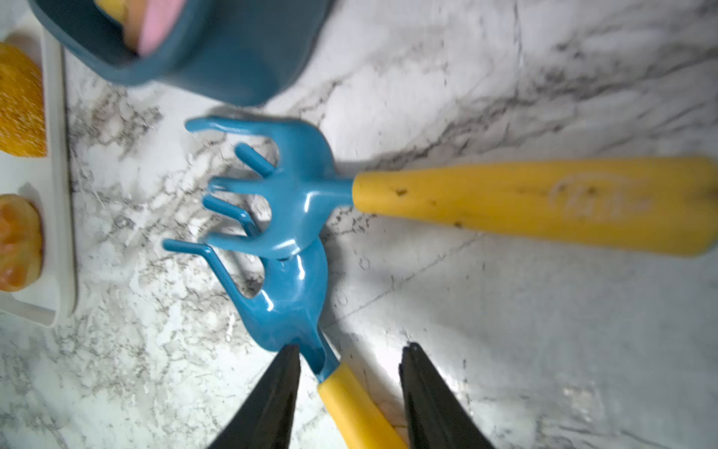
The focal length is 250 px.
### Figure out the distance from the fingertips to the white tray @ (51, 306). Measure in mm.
About 391 millimeters from the white tray @ (51, 306).

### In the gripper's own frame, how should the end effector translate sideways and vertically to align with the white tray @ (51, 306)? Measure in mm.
You'd move 341 millimeters left and 124 millimeters down.

